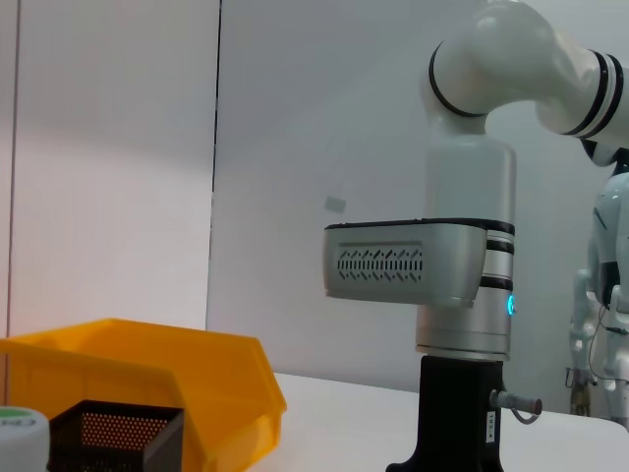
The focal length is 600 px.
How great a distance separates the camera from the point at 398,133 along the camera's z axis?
877mm

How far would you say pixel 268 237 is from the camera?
0.923 m

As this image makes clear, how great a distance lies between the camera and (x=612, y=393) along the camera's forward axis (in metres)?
1.720

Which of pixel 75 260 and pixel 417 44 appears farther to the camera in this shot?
pixel 417 44

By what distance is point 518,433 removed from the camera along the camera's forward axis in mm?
703

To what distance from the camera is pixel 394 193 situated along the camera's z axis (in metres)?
0.879

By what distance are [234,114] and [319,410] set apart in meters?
0.468

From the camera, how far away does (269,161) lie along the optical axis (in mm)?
923

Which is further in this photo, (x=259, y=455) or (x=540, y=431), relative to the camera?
(x=540, y=431)

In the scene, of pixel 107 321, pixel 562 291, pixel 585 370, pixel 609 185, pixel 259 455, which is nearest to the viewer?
pixel 259 455

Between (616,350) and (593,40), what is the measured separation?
142.5 cm

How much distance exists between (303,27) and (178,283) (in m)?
0.426

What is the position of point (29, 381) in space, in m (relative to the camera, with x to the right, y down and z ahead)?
(-0.235, 0.121, 0.512)

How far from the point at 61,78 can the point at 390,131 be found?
0.456 metres

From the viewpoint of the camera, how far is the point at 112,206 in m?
0.705

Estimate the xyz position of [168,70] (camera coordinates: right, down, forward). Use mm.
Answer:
(-186, -225, 807)

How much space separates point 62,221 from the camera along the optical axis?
2.056ft
